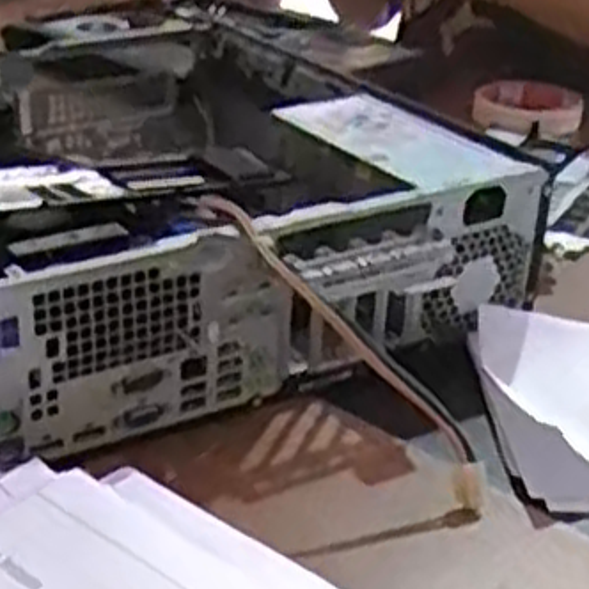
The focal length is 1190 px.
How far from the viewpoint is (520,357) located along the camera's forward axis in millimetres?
638

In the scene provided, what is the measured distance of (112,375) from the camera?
0.543 meters

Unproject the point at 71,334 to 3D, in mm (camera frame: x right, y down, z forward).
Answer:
(-99, 18, 521)

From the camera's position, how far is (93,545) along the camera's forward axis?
446 millimetres

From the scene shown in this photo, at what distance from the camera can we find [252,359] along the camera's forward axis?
0.590 metres

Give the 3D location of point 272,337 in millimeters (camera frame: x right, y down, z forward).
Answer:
(-11, 22, 592)

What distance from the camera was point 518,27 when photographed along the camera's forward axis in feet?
4.187

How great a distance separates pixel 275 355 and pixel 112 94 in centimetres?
36.9

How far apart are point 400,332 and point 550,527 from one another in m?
0.151

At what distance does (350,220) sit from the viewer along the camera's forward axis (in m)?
0.595

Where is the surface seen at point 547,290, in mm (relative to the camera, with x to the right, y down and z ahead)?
(153, -2, 736)

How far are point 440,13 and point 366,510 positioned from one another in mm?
784

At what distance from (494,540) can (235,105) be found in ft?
1.527

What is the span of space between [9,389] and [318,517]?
0.148 metres

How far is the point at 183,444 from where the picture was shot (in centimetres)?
57.0

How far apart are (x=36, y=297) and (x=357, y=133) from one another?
10.14 inches

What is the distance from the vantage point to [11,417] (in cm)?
52.2

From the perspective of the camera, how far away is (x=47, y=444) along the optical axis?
542mm
